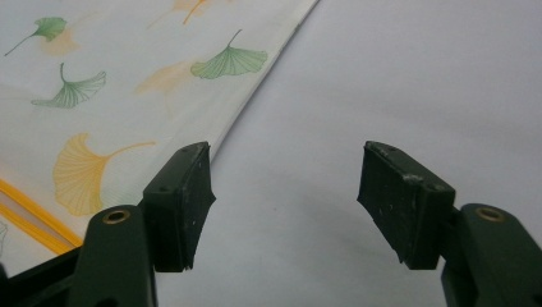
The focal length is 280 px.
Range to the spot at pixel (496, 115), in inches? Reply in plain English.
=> 5.6 inches or so.
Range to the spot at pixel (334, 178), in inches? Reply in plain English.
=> 5.6 inches or so.
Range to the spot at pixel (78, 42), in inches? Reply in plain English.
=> 9.8 inches or so.
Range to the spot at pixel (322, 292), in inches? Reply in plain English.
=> 4.7 inches or so.
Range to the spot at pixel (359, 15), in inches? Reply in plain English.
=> 7.9 inches or so.
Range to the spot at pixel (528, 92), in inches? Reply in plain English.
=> 5.8 inches or so.
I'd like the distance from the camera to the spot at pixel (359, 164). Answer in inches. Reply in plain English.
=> Maybe 5.7 inches.
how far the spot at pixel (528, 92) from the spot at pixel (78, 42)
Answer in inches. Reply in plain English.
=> I get 13.1 inches.
